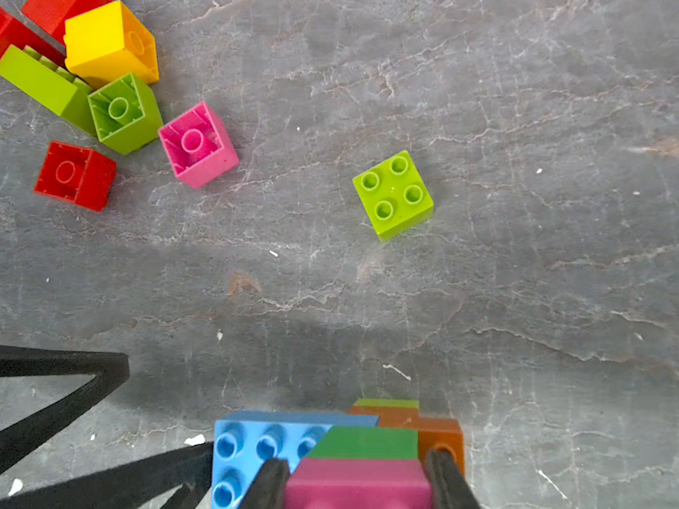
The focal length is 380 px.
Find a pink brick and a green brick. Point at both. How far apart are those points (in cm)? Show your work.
Pink brick: pixel (197, 142), depth ≈ 22.5 cm
Green brick: pixel (394, 197), depth ≈ 19.5 cm
Gap in the image plane ≈ 11.8 cm
Depth gap = 22.5 - 19.5 = 3.0 cm
Distance = √(gap in the image plane² + depth gap²) = √(11.8² + 3.0²) = 12.2 cm
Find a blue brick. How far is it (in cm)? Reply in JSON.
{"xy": [254, 435], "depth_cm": 14.7}
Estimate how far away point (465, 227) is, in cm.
20.5
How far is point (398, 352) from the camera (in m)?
0.200
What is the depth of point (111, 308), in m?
0.233
